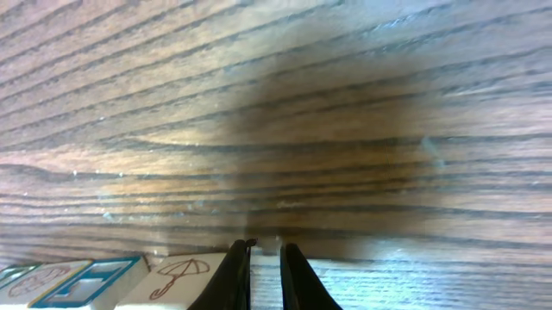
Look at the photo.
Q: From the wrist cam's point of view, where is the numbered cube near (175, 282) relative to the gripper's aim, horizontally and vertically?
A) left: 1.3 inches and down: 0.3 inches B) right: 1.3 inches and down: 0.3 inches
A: A
